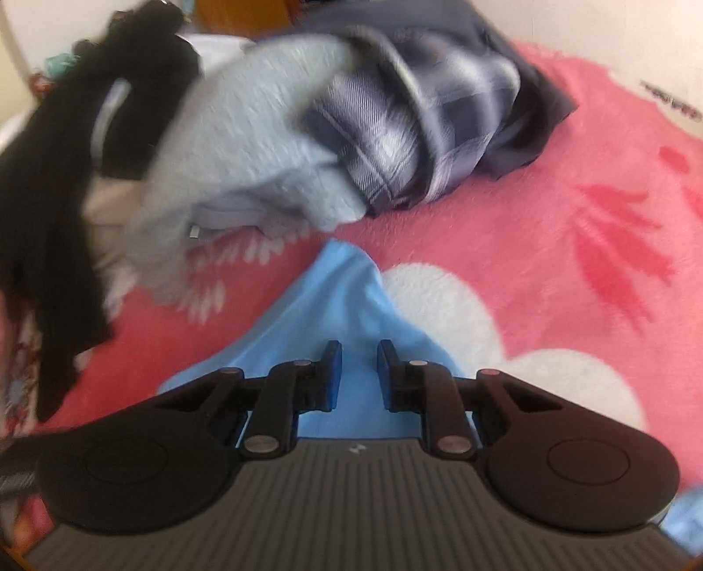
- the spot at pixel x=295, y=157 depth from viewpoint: 0.14 metres.
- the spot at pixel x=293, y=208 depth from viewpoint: 0.18 metres.
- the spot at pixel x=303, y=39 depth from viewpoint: 0.16 metres.
